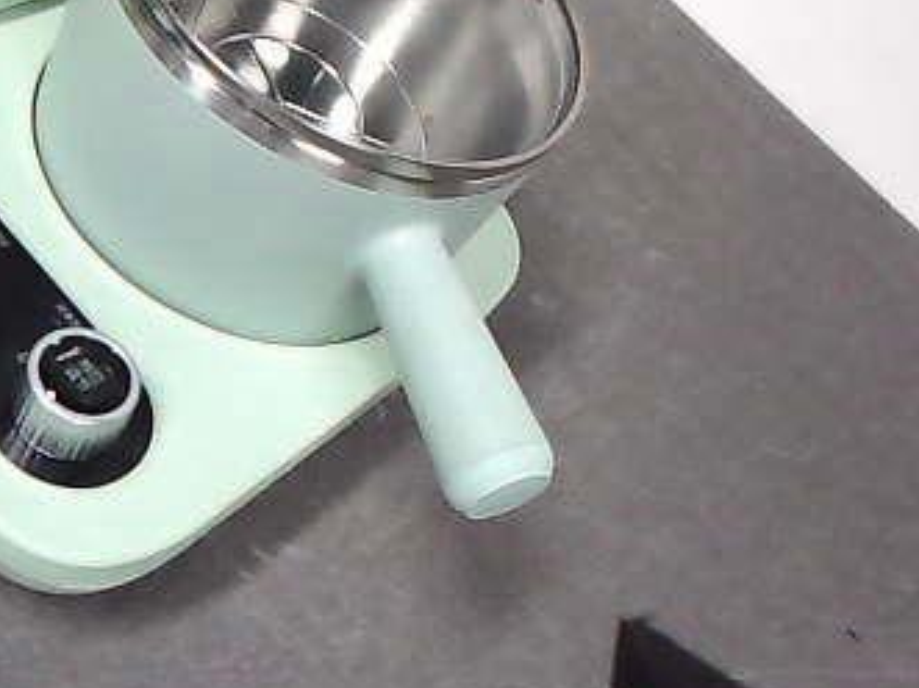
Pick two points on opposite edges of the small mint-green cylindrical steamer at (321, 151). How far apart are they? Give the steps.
Actual span ≈ 15.3 cm
Opposite edges: (38, 131), (528, 166)
Span in pixels = √((528 − 38)² + (166 − 131)²) = 491 px
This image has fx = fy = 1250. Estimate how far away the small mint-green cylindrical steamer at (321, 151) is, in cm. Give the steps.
Depth = focal length × actual span / span in pixels = 1250 × 15.3 / 491 = 39.0 cm
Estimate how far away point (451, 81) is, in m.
0.41
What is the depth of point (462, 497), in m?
0.33
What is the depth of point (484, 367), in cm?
34.1
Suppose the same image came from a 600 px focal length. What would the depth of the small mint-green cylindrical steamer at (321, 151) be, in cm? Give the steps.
Depth = focal length × actual span / span in pixels = 600 × 15.3 / 491 = 18.7 cm
